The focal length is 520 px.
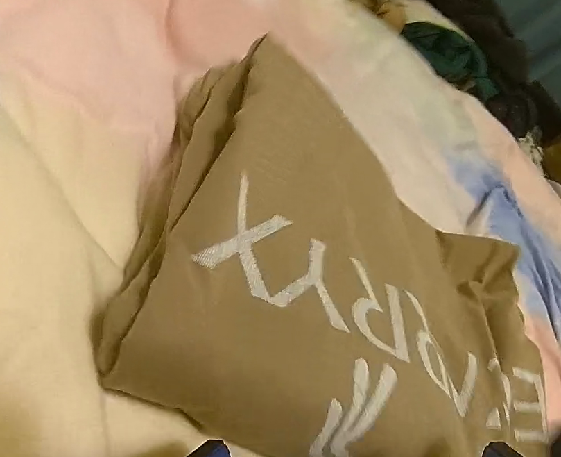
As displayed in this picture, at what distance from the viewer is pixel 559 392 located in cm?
37.9

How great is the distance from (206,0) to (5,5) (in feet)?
0.50

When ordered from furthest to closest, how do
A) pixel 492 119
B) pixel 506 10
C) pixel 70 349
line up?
1. pixel 506 10
2. pixel 492 119
3. pixel 70 349

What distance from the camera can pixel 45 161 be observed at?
18.4 centimetres

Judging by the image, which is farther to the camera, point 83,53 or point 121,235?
point 83,53

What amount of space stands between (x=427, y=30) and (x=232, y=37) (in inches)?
37.88

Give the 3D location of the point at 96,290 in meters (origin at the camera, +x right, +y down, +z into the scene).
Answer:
(-0.063, 0.019, 0.170)

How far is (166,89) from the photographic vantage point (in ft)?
0.83

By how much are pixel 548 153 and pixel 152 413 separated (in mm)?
1840

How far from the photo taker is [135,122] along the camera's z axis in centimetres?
22.6

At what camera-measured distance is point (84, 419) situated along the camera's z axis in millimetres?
144

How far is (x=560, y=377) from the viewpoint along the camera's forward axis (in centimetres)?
39.5

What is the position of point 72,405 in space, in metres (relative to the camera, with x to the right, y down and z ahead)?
(-0.065, 0.051, 0.143)

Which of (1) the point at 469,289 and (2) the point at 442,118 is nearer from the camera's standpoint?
(1) the point at 469,289

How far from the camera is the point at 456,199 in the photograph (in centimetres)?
43.9

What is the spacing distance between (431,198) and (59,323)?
1.032 ft

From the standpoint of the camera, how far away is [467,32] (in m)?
1.17

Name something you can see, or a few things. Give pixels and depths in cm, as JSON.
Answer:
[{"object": "pastel bedspread", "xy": [5, 49], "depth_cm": 19.8}]
